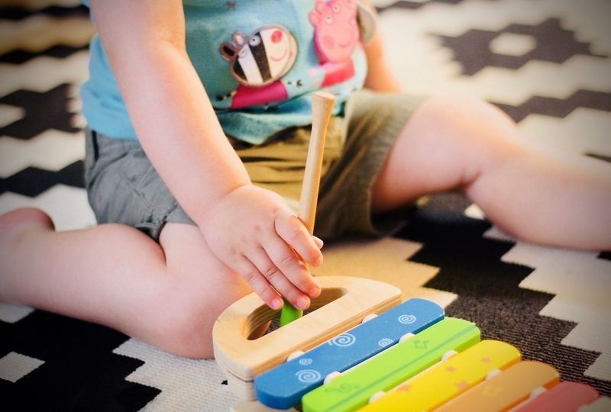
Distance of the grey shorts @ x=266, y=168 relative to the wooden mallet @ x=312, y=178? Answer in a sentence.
distance from the wooden mallet @ x=312, y=178 to the grey shorts @ x=266, y=168 is roughly 206 millimetres
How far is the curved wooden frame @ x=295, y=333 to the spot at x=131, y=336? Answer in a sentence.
A string stretched from the curved wooden frame @ x=295, y=333 to the spot at x=131, y=336 would measure 201 millimetres.
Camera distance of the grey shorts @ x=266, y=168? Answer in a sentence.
In this image, the depth of the grey shorts @ x=266, y=168 is roughly 1059 millimetres.
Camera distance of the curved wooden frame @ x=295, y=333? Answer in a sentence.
The range from the camera to the curved wooden frame @ x=295, y=333 is 827 millimetres.
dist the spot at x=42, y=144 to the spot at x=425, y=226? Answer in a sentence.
Measured point to point, the spot at x=42, y=144 and the spot at x=425, y=226 are 462 millimetres apart.
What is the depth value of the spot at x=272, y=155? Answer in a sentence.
Relative to the camera, the spot at x=272, y=155 sits at a depth of 1068 millimetres.
